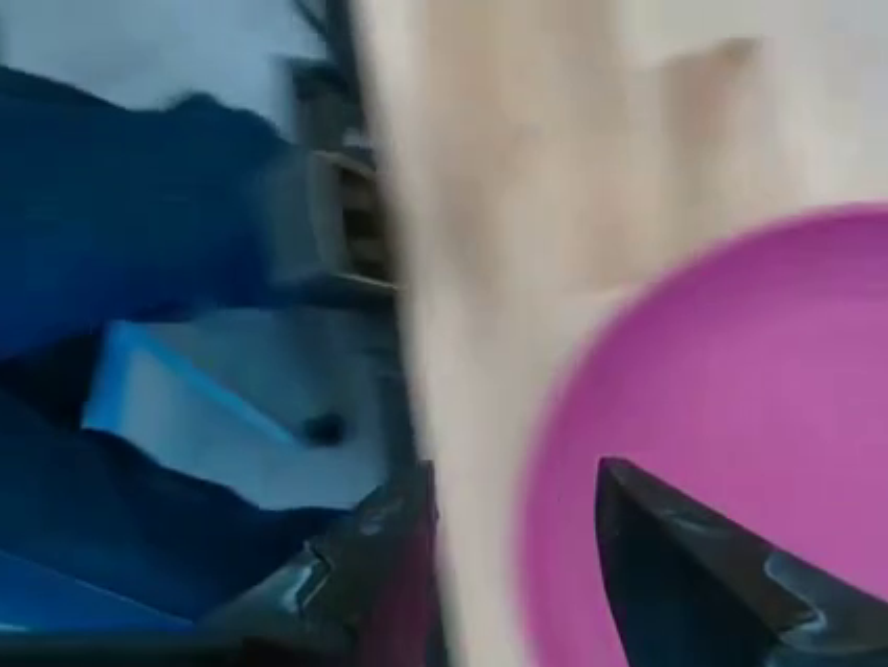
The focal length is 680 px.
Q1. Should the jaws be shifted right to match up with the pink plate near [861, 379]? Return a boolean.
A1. true

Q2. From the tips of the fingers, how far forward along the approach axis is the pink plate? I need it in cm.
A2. 9.8 centimeters

